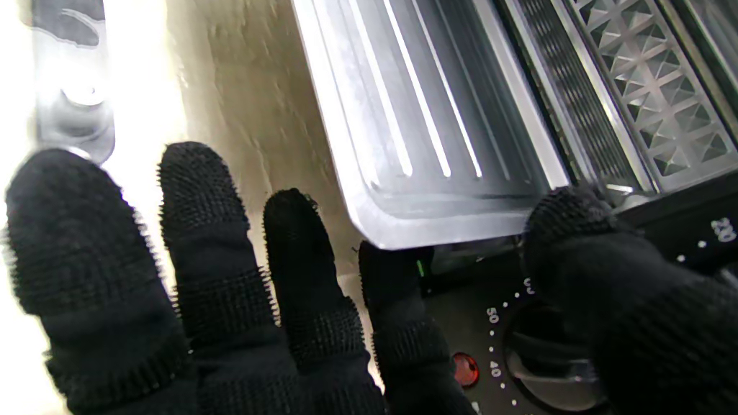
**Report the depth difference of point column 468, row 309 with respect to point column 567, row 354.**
About 31 millimeters.

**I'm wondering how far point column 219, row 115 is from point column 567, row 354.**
About 167 millimeters.

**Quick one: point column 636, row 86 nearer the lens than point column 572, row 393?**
No.

